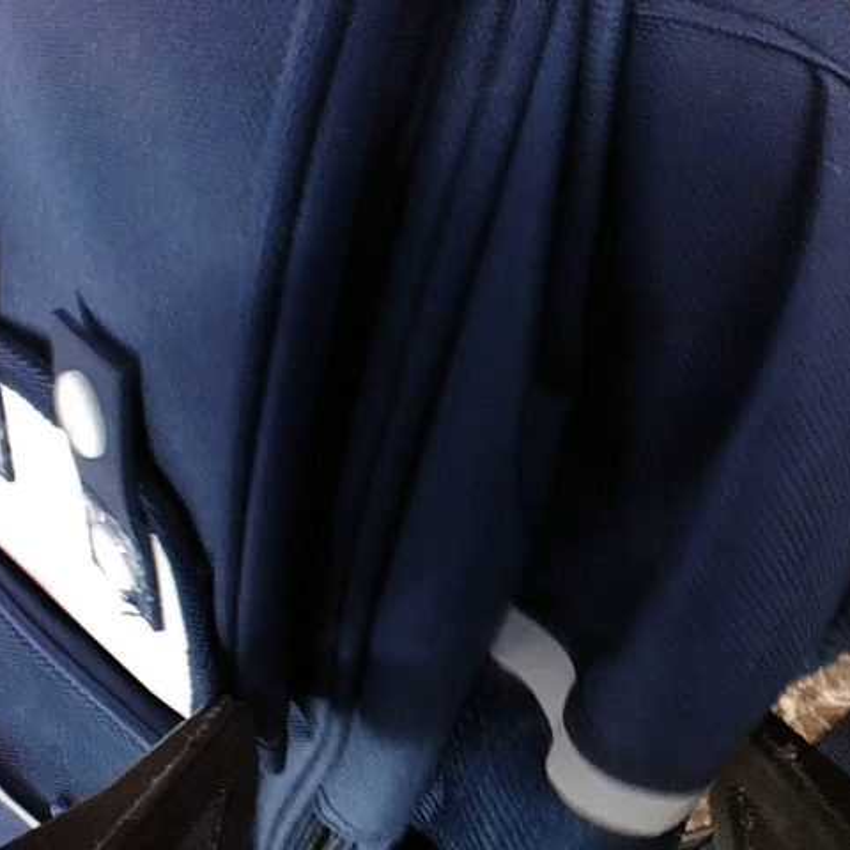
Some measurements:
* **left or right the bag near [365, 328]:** left
